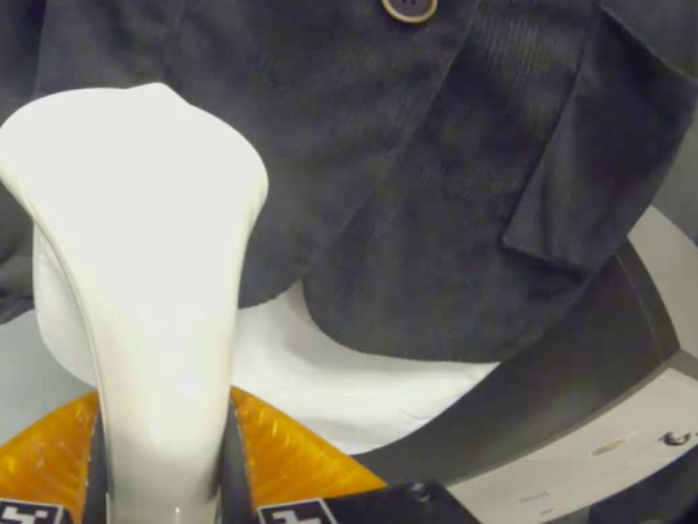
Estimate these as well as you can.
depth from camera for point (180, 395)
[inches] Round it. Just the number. 4
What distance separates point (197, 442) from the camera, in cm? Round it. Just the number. 10
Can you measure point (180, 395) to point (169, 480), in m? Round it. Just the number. 0.03
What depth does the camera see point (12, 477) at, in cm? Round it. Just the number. 6
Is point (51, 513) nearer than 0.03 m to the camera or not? no
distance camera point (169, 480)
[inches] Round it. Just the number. 4
